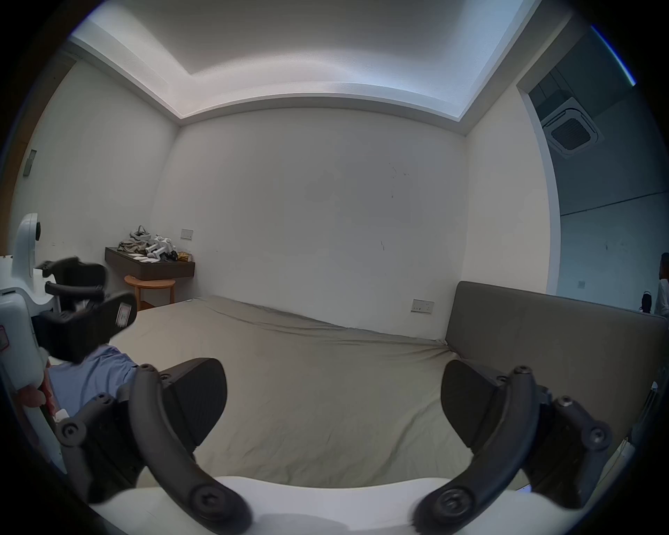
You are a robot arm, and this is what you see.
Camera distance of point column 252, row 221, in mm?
1504 millimeters
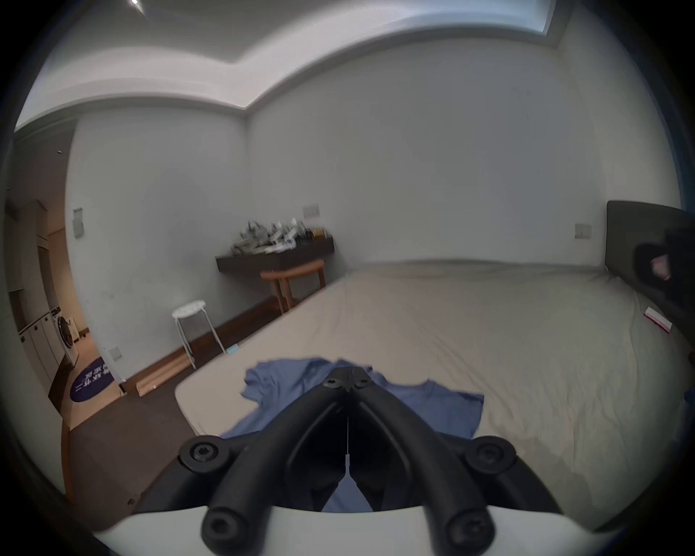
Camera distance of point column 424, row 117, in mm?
1077 millimeters
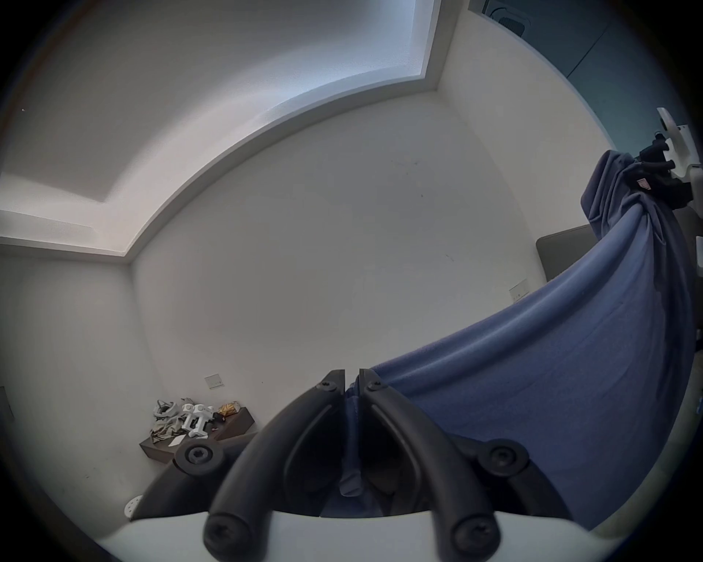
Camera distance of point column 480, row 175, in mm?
1077 millimeters
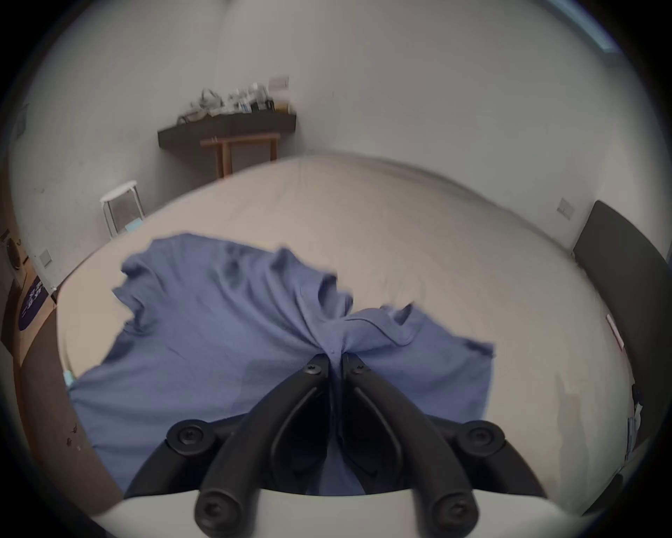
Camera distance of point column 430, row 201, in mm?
616 millimeters
